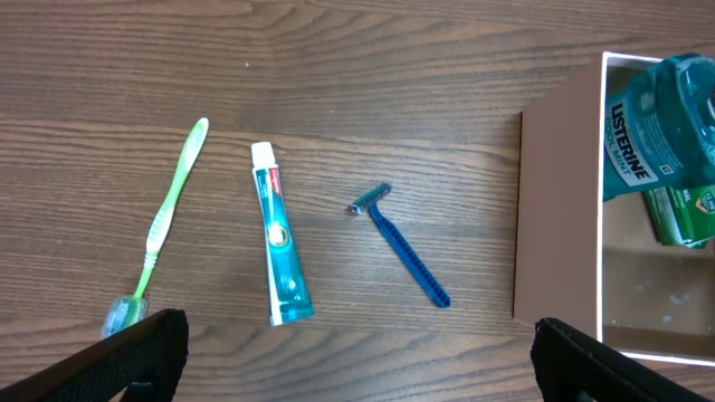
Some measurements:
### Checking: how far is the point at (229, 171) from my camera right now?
305 millimetres

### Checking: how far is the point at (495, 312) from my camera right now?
304 millimetres

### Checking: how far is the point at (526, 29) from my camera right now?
340 millimetres

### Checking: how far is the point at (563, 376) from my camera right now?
81 millimetres

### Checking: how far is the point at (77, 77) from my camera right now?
307 millimetres

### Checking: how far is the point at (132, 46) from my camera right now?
314 millimetres

